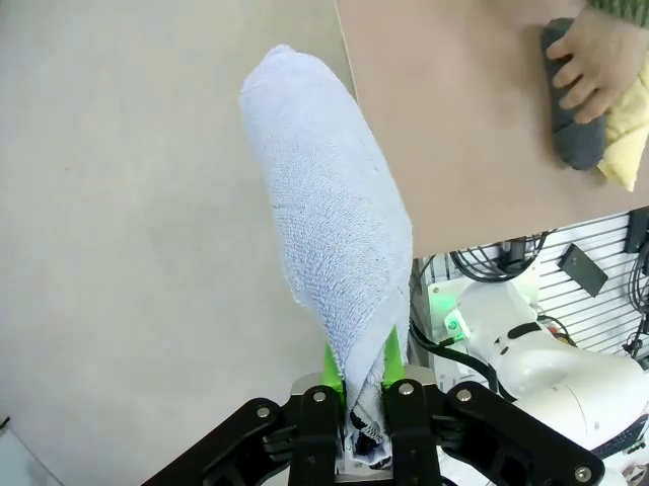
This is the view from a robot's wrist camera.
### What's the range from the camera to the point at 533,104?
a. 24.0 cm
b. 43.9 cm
b.

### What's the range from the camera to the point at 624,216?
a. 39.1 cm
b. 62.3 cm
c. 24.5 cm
b.

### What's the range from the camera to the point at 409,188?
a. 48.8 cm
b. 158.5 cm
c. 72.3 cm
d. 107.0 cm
a.

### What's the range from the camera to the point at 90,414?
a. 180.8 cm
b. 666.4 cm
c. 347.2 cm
a.

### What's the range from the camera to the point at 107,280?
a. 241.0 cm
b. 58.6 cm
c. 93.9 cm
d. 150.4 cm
d.

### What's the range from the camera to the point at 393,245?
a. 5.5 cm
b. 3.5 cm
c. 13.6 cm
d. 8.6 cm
c.

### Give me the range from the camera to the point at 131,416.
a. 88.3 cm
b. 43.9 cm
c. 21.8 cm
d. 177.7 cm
d.

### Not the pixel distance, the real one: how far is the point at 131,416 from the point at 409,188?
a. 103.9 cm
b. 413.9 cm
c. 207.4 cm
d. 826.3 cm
c.

